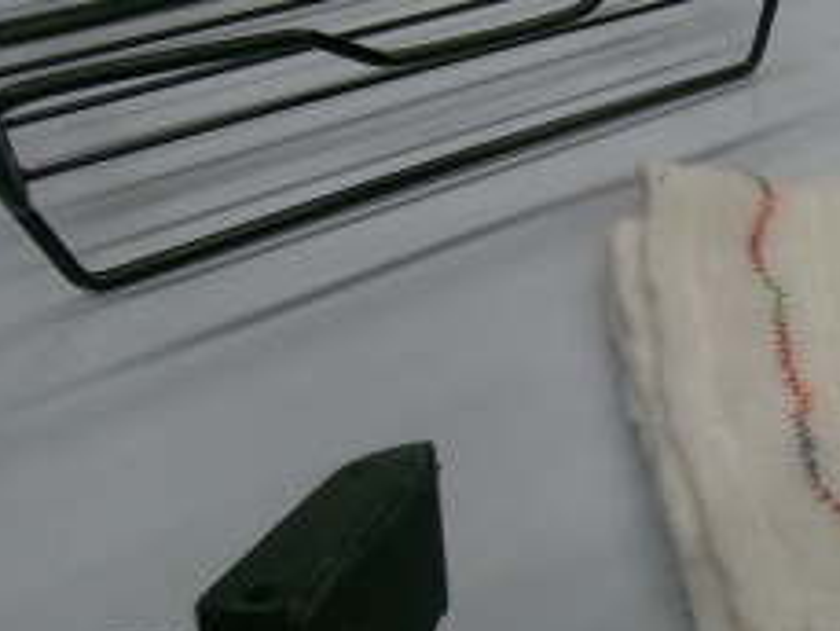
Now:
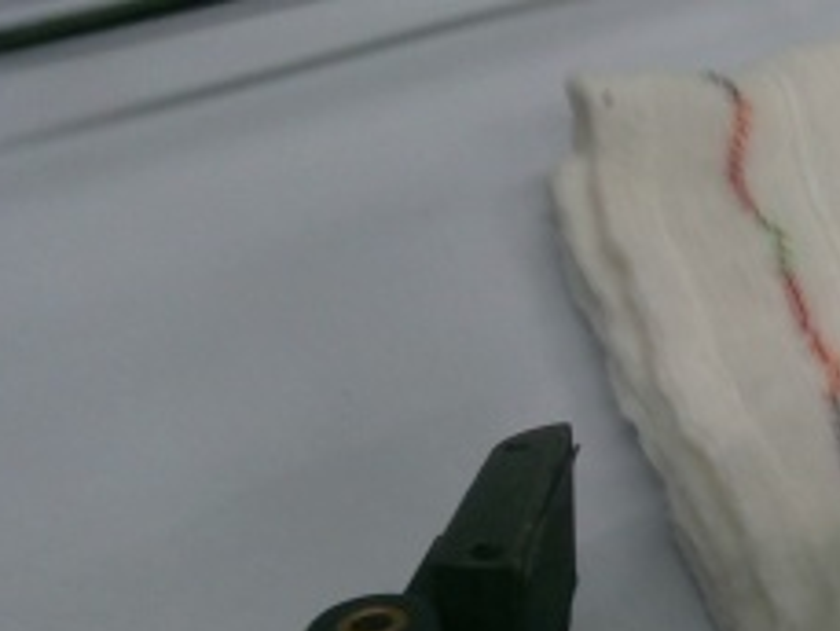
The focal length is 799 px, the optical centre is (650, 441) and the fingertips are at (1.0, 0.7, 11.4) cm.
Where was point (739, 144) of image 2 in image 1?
[761, 223]
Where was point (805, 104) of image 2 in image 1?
[823, 203]
